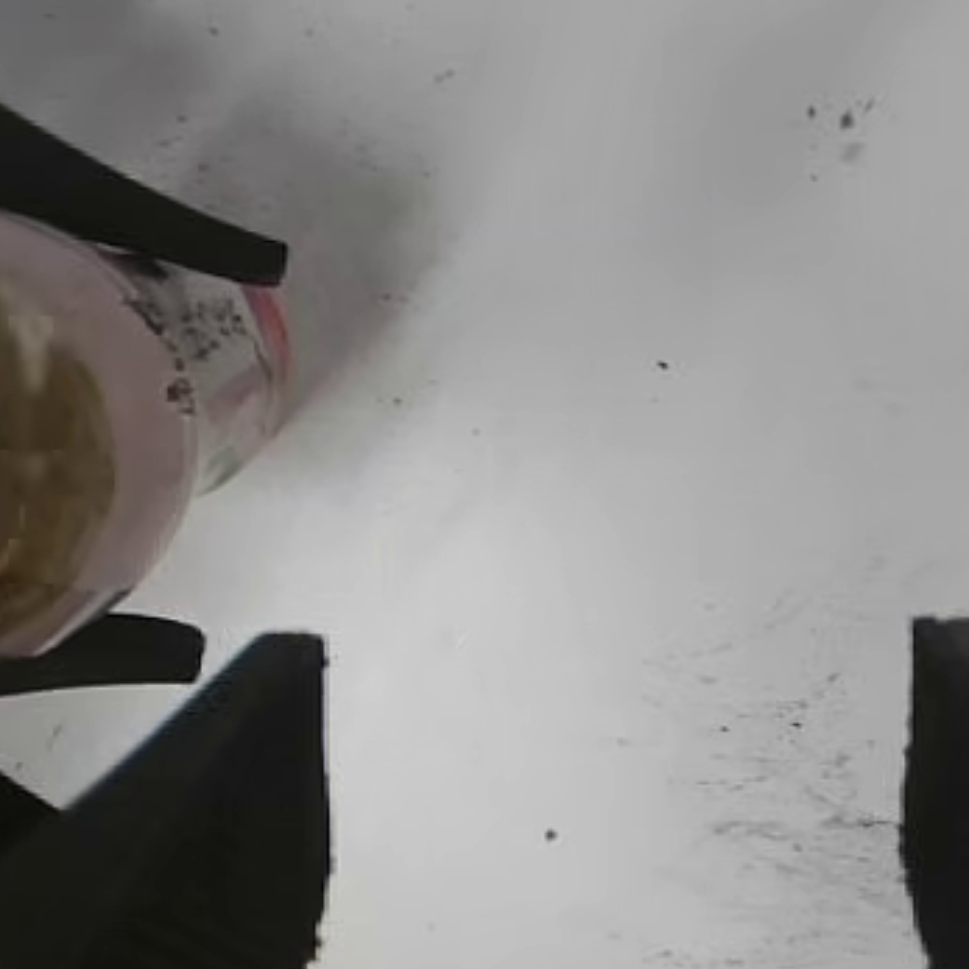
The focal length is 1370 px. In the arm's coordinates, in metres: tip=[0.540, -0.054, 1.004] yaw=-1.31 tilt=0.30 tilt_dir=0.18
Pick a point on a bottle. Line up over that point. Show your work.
Bottle: at (51, 423)
Going straight down, the gripper lands at: (589, 429)
Gap right in the image ≈ -0.078 m
Gap up in the image ≈ 0.020 m
Image right, in the arm's axes = (cos(yaw), sin(yaw)) = (cos(-1.31), sin(-1.31)) = (0.258, -0.966)
Image up, in the arm's axes = (-sin(yaw), cos(yaw)) = (0.966, 0.258)
Move = gap right × image right + gap up × image up = -0.078 × (0.258, -0.966) + 0.020 × (0.966, 0.258) = (-0.001, 0.081) m
Target = tip + move = (0.540, -0.054) + (-0.001, 0.081) = (0.539, 0.027) m
Distance to move = √((-0.001)² + 0.081²) = 0.081 m
Already lined up (within 0.02 m)? 0.081 ≥ 0.02, so no
